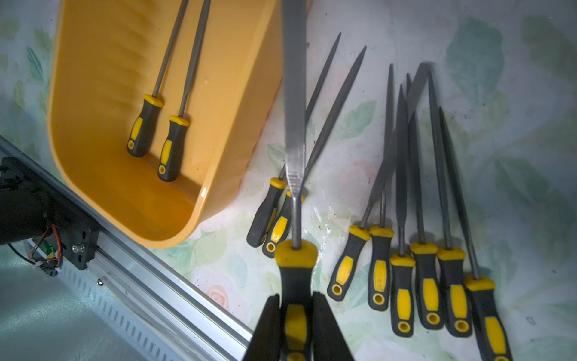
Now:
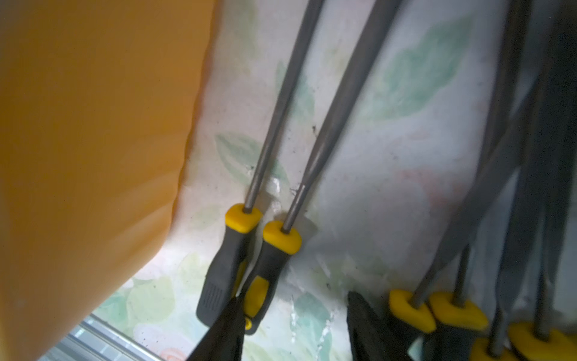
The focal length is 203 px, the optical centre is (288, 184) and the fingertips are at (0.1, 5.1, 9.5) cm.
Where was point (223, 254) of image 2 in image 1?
[266, 200]
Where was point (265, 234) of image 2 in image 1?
[287, 192]
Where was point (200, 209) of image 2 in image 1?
[253, 183]
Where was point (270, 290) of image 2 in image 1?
[288, 224]
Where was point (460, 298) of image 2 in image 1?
[384, 225]
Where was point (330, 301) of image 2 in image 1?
[321, 237]
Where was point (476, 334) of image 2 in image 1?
[389, 240]
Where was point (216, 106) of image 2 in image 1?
[269, 131]
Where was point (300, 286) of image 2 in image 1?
[304, 228]
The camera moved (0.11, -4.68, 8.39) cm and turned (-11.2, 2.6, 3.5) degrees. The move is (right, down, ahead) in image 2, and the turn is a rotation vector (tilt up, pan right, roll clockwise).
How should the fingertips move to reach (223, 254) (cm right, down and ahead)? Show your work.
Same point in image 1: (266, 200)
Lens distortion: small
Corrected for the turn = (266, 200) rotated by (11.2, -2.6, -3.5) degrees = (256, 162)
Parallax in y = 162 - 254 = -92 px
Pixels from centre = 162 - 184 = -22 px
Depth = (focal length · move down - pixels from centre · move ahead) / parallax = (203 · (-4.68) - (-22) · 8.39) / (-92) = (-950.04 - (-184.58)) / (-92) = -765.46 / (-92) = 8.3 cm
Right of the camera ≈ -2.7 cm
Down from the camera ≈ 2.7 cm
Offset = (right, down, depth) - fingertips = (-2.7, 2.7, 8.3) - (0.1, 5.1, 9.5) = (-2.8, -2.4, -1.2) cm
Between the fingers? no
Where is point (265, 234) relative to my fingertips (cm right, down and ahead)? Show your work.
Same point in image 1: (287, 192)
Lens distortion: small
Corrected for the turn = (287, 192) rotated by (11.2, -2.6, -3.5) degrees = (277, 152)
Parallax in y = 152 - 234 = -82 px
Pixels from centre = 152 - 184 = -32 px
Depth = (focal length · move down - pixels from centre · move ahead) / parallax = (203 · (-4.68) - (-32) · 8.39) / (-82) = (-950.04 - (-268.48)) / (-82) = -681.56 / (-82) = 8.3 cm
Right of the camera ≈ -1.0 cm
Down from the camera ≈ 1.9 cm
Offset = (right, down, depth) - fingertips = (-1.0, 1.9, 8.3) - (0.1, 5.1, 9.5) = (-1.1, -3.2, -1.2) cm
Between the fingers? no
